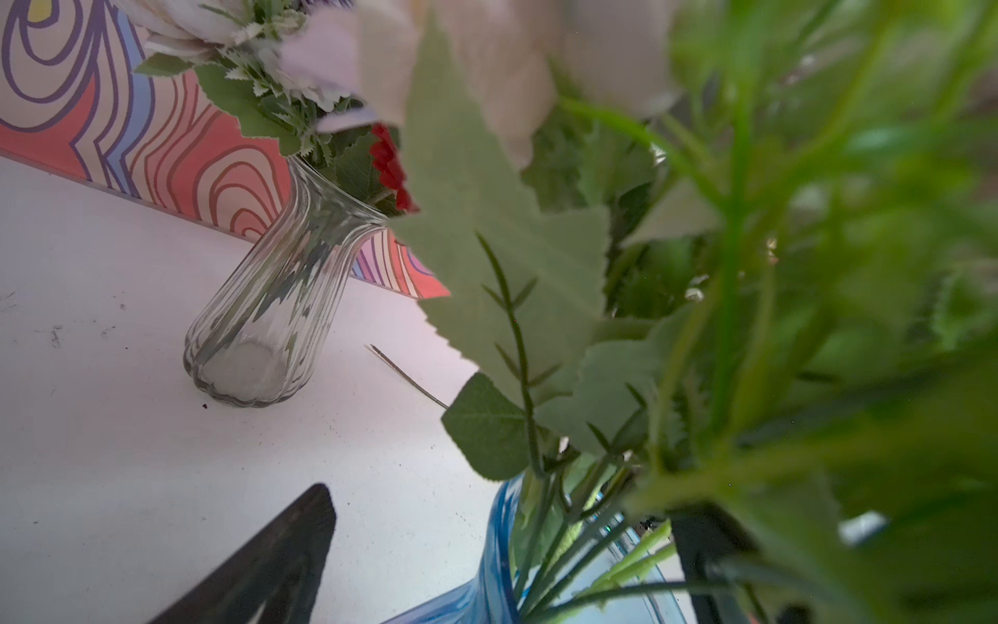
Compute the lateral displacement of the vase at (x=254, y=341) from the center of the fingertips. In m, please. 0.205 m to the left
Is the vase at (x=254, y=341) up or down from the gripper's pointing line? down
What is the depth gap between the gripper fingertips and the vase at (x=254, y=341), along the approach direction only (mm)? about 184 mm
